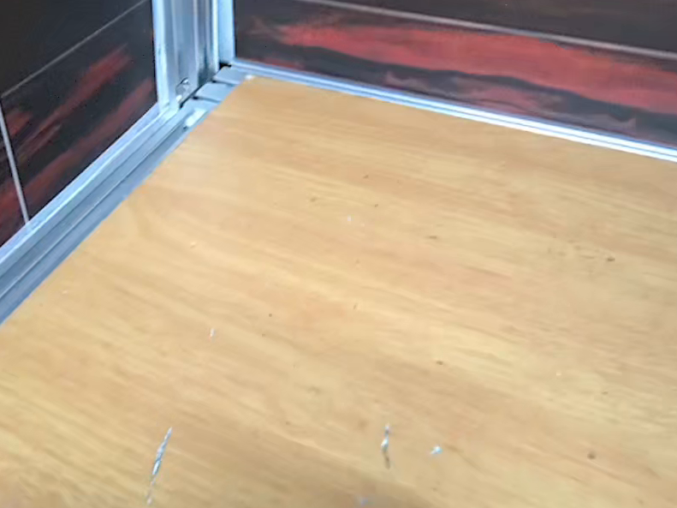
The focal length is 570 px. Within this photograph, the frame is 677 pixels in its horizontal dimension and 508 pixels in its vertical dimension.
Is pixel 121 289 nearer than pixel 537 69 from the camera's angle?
Yes

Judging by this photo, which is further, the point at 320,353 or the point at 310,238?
the point at 310,238

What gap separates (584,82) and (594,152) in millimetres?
41

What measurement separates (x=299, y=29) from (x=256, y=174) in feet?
0.444

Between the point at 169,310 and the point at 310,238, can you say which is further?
the point at 310,238

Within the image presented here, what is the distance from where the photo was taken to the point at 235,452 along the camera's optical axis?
21.4 cm

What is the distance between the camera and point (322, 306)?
279mm

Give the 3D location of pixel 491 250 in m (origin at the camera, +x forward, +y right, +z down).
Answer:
(0.327, 0.074, 0.000)

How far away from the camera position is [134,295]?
0.911ft

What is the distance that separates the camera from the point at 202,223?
12.86 inches

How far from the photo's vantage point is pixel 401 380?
25.2 cm

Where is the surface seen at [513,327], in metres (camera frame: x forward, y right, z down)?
(0.285, 0.075, 0.033)

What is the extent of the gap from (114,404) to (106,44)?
24.8 centimetres

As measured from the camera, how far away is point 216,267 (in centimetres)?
29.7

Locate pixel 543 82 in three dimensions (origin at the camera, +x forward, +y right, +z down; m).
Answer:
(0.424, 0.123, -0.100)

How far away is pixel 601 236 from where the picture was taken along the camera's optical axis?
13.65 inches

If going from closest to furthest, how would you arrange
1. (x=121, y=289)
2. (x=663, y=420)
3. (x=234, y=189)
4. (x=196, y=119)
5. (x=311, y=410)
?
(x=311, y=410), (x=663, y=420), (x=121, y=289), (x=234, y=189), (x=196, y=119)

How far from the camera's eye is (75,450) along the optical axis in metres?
0.203

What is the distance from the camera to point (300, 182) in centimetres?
36.2

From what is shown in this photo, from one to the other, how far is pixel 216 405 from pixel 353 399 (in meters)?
0.057

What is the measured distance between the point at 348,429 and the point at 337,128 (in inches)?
9.27

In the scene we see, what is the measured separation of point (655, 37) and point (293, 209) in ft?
0.745

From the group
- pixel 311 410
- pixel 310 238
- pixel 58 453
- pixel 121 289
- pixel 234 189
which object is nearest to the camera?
pixel 58 453
